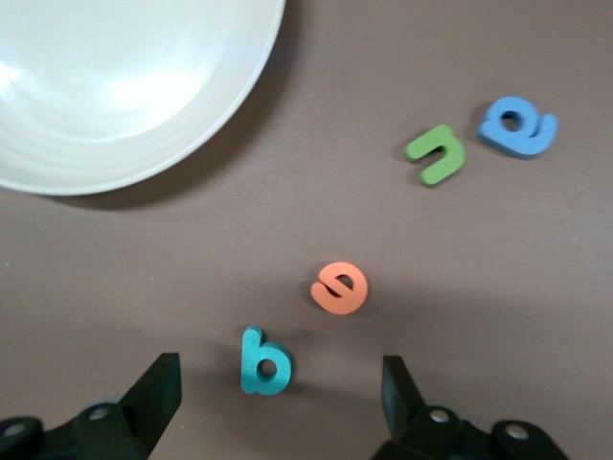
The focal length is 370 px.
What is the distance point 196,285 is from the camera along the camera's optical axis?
0.625 ft

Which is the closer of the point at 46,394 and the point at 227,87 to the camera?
the point at 227,87

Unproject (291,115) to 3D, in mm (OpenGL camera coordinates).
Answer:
(-9, 59, -189)

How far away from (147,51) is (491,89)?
177 mm

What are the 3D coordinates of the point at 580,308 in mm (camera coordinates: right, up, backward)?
(138, -39, -187)

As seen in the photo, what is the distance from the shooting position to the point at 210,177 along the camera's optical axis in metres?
0.19

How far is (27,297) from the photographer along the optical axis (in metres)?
0.19

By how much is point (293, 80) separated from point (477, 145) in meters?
0.10

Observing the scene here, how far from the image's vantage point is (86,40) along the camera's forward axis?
0.619 ft

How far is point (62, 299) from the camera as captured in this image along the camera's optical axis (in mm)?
192

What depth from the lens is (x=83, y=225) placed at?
7.54 inches

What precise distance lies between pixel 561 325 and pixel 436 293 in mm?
66

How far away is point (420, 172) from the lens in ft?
0.61

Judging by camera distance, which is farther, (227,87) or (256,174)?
(256,174)

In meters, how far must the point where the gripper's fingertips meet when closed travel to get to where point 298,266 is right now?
0.05

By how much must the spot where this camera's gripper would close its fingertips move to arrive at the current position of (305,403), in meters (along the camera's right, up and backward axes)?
(0.009, -0.029, -0.026)

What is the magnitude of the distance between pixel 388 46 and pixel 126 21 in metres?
0.14

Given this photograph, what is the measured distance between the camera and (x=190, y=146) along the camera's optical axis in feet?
0.53

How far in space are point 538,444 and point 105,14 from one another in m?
0.25

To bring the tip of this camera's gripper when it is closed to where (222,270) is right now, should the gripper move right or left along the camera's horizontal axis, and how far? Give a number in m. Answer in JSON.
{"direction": "left", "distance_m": 0.033}

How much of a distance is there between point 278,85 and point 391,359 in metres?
0.14

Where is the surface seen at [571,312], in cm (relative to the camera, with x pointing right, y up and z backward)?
(13.3, -4.1, -18.7)

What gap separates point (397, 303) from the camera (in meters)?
0.19

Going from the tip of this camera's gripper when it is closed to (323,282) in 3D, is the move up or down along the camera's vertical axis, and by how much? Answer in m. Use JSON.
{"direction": "up", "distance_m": 0.035}
